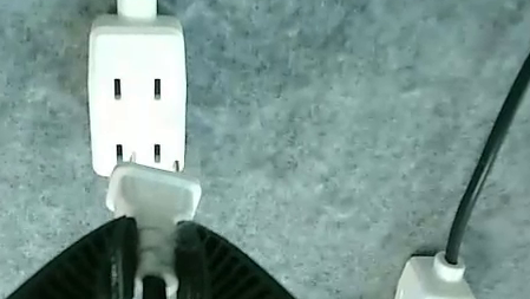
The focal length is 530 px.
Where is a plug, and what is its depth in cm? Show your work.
Location: (136, 46)
Edge pixels: (89, 85), (185, 85)
Size in the image = 185 - 89 = 96 px
Real size ≈ 2.9 cm
Depth = focal length * real size / size in the image = 530 * 2.9 / 96 = 16.0 cm
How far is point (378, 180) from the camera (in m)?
0.201
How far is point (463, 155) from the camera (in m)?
0.200
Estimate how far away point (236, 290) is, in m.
0.104
